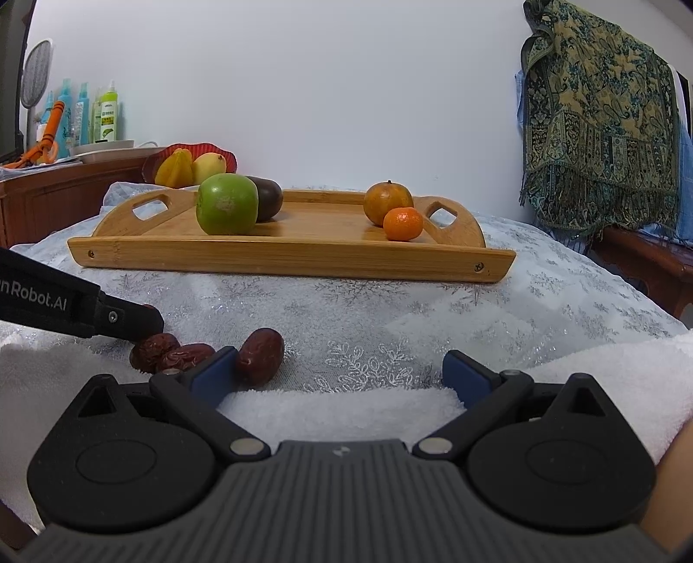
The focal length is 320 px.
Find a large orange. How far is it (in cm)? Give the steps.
Position in the image: (386, 196)
Opposite edges: (365, 213), (405, 187)
Size in the image = √((405 - 365)² + (213 - 187)²) = 48 px
True size ≈ 5.0 cm
Depth = focal length × true size / size in the image = 320 × 5.0 / 48 = 33.3 cm
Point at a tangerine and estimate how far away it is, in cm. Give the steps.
Position in the image: (403, 223)
Opposite edges: (383, 224), (422, 224)
Size in the image = 422 - 383 = 39 px
True size ≈ 3.5 cm
Depth = focal length × true size / size in the image = 320 × 3.5 / 39 = 28.7 cm
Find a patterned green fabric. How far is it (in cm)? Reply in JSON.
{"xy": [602, 184], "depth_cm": 56.5}
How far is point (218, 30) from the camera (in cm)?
61.6
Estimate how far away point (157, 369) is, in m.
0.122
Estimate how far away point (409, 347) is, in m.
0.165
